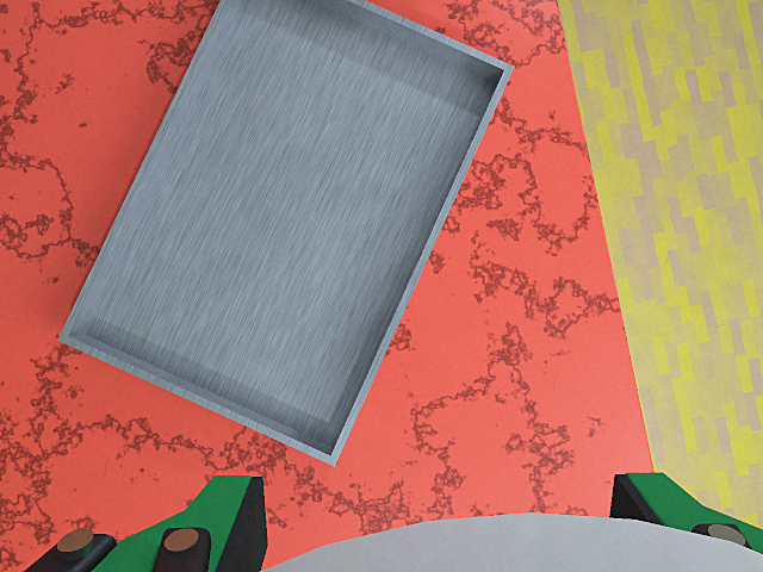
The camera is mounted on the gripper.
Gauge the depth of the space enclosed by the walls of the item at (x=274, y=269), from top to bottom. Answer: 0.7 in
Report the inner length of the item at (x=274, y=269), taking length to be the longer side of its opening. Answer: 9.5 in
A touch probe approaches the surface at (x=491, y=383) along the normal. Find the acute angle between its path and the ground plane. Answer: 90°
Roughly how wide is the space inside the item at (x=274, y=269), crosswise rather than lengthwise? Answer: 6.4 in
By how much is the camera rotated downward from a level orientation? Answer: 87°
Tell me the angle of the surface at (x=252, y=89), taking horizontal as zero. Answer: 0°
